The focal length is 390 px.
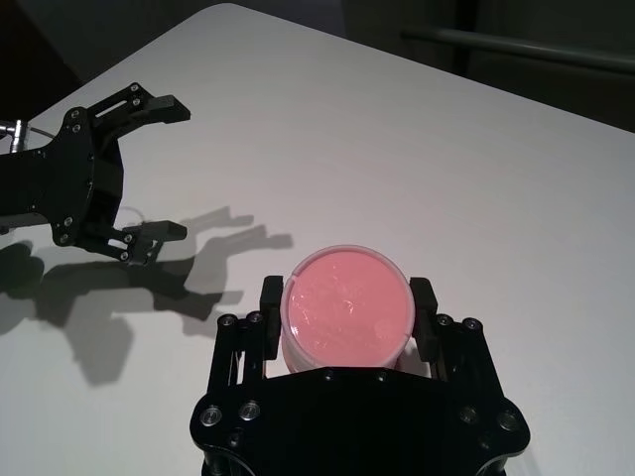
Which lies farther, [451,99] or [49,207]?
[451,99]

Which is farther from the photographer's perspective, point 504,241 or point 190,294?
point 190,294

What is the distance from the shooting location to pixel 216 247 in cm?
36.3

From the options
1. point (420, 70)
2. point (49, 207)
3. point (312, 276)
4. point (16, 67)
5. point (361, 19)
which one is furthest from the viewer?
point (16, 67)

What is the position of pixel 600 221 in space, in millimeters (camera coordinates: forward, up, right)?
(296, 16, 215)

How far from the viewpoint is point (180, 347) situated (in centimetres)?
31.4

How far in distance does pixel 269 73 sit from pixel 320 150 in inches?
6.68

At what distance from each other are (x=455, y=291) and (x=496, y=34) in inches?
29.46

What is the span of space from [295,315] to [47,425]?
0.904ft

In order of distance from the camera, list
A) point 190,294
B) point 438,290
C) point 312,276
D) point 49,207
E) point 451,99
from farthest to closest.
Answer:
point 451,99
point 190,294
point 438,290
point 49,207
point 312,276

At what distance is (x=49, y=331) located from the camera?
0.350 meters

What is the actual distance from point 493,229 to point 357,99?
0.218 meters

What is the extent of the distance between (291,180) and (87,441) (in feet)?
0.898

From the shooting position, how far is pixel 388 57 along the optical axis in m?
0.467

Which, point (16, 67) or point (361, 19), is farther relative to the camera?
point (16, 67)

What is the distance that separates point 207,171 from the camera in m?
0.424

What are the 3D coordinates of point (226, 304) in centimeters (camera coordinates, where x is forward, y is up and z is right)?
(32.6, -5.2, -7.8)

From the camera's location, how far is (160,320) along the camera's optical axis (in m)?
0.332

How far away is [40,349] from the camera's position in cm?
34.1

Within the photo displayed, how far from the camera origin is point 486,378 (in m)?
0.125

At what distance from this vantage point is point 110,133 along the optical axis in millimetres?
253

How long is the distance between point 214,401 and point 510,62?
3.076ft

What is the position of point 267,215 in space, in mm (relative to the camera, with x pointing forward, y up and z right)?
(372, 25, -50)
